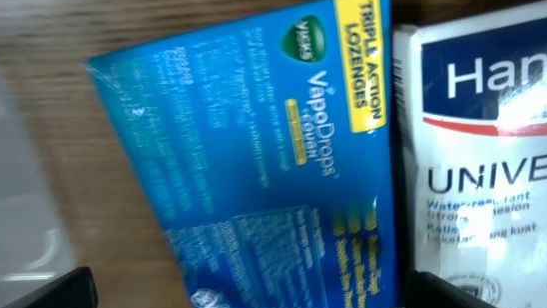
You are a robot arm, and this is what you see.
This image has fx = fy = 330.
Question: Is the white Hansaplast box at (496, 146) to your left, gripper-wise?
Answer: no

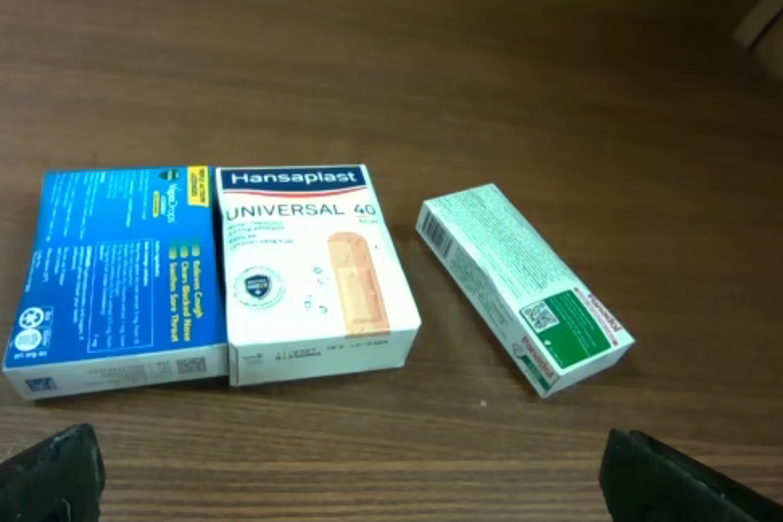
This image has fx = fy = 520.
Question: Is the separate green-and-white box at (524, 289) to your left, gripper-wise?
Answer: no

